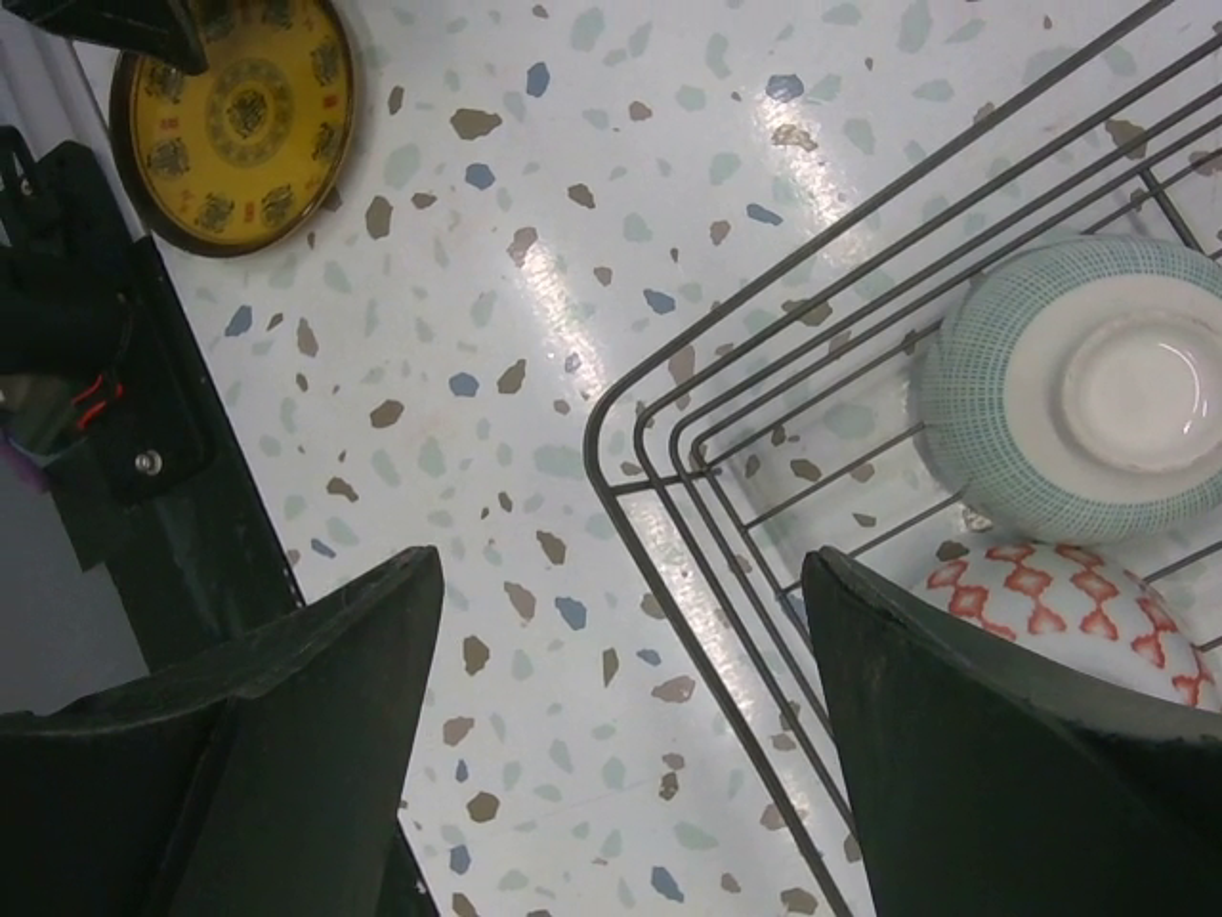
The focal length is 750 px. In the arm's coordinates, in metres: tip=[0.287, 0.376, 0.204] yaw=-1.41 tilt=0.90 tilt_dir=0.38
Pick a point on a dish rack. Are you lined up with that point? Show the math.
Dish rack: at (770, 425)
Where the gripper would land, going straight down: (734, 507)
Error right in the picture: about 0.015 m
Error up in the picture: about 0.036 m
Picture right, in the arm's axes = (cos(yaw), sin(yaw)) = (cos(-1.41), sin(-1.41)) = (0.160, -0.987)
Picture up, in the arm's axes = (-sin(yaw), cos(yaw)) = (0.987, 0.160)
Move = error right * picture right + error up * picture up = 0.015 * (0.160, -0.987) + 0.036 * (0.987, 0.160) = (0.038, -0.009) m
New position = tip + move = (0.287, 0.376) + (0.038, -0.009) = (0.325, 0.367) m
Distance to move = sqrt(0.038^2 + (-0.009)^2) = 0.039 m
Lined up (within 0.02 m)? 0.039 >= 0.02, so no
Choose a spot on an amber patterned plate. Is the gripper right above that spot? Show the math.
Amber patterned plate: at (231, 151)
Where the gripper would land, going straight down: (734, 507)
Error right in the picture: about -0.264 m
Error up in the picture: about 0.185 m
Picture right, in the arm's axes = (cos(yaw), sin(yaw)) = (cos(-1.41), sin(-1.41)) = (0.160, -0.987)
Picture up, in the arm's axes = (-sin(yaw), cos(yaw)) = (0.987, 0.160)
Move = error right * picture right + error up * picture up = -0.264 * (0.160, -0.987) + 0.185 * (0.987, 0.160) = (0.140, 0.290) m
New position = tip + move = (0.287, 0.376) + (0.140, 0.290) = (0.427, 0.666) m
Distance to move = sqrt(0.140^2 + 0.290^2) = 0.322 m
Lined up (within 0.02 m)? 0.322 >= 0.02, so no
